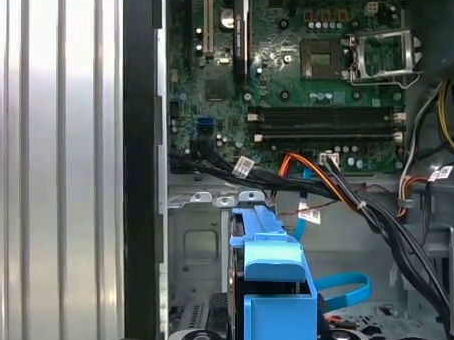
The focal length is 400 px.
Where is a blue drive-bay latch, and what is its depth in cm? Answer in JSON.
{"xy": [279, 321], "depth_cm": 11.2}
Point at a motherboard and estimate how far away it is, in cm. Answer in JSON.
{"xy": [268, 13], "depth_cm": 41.4}
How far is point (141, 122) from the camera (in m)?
0.25
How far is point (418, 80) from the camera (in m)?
0.40
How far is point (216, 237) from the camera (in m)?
0.42
